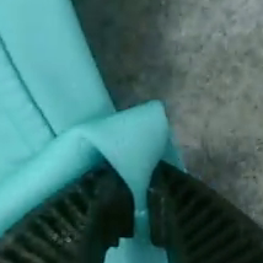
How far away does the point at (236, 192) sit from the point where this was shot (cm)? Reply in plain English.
The distance between the lens and the point at (236, 192) is 14.3 centimeters.
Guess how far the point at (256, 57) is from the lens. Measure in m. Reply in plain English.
The camera is separated from the point at (256, 57) by 0.138 meters.
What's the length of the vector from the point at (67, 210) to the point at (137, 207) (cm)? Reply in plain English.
As the crow flies, the point at (67, 210) to the point at (137, 207) is 2.0 centimeters.
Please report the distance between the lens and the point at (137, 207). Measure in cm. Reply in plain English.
Measured from the camera, the point at (137, 207) is 12.8 centimeters away.
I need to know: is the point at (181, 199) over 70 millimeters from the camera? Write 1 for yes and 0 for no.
1
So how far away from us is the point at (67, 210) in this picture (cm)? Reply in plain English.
From the lens, the point at (67, 210) is about 11.4 centimeters away.
